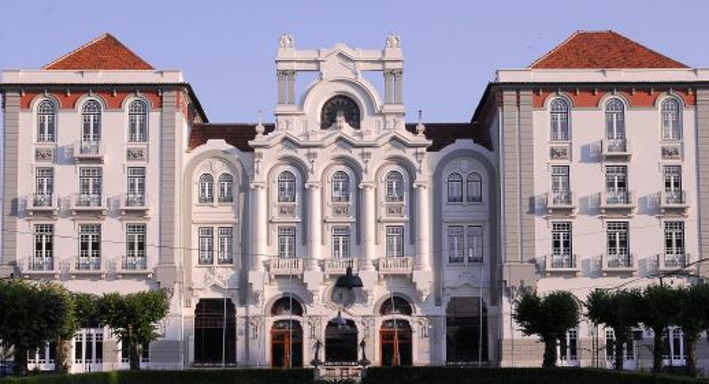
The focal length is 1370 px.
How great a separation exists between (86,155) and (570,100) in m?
26.7

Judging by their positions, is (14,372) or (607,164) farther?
(607,164)

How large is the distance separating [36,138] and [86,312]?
14.5 meters

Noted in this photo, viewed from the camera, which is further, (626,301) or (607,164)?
(607,164)

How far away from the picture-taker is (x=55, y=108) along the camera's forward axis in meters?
75.7

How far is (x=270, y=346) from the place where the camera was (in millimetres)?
74945

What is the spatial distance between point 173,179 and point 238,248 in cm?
527

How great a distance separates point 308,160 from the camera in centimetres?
7646

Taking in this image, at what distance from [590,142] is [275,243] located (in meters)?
18.3

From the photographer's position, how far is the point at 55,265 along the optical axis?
73.9m

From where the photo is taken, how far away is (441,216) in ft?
250

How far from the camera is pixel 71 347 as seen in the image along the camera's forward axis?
7294 centimetres

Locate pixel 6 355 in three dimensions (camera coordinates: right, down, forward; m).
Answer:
(-17.43, 8.22, 68.38)

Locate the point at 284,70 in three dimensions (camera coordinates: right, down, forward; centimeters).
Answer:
(-399, -690, 7735)

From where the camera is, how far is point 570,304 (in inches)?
2591

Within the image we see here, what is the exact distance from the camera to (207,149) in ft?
253

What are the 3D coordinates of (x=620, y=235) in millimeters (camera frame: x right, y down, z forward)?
(14493, 2384, 74236)

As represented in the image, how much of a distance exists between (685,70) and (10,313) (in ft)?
129

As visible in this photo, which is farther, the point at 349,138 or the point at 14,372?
the point at 349,138

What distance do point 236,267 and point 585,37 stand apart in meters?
23.7

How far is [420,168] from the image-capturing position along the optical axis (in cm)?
7617
